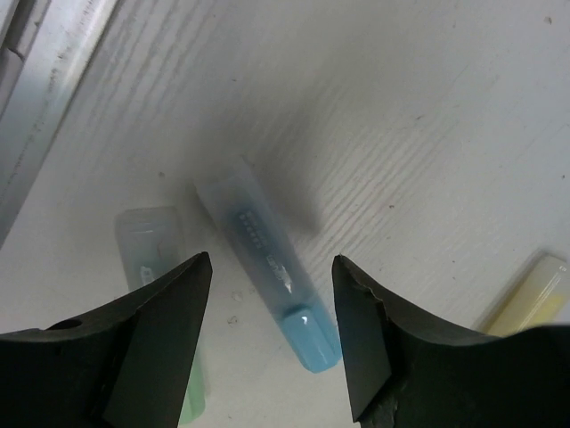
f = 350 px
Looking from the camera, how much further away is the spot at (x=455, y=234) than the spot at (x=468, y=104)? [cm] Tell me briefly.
2.6 centimetres behind.
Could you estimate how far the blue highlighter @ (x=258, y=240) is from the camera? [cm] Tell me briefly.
It's 14.7 centimetres away.
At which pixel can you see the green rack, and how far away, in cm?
This image doesn't seem to have a green rack in it.
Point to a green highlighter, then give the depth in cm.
(x=151, y=254), 15.7 centimetres
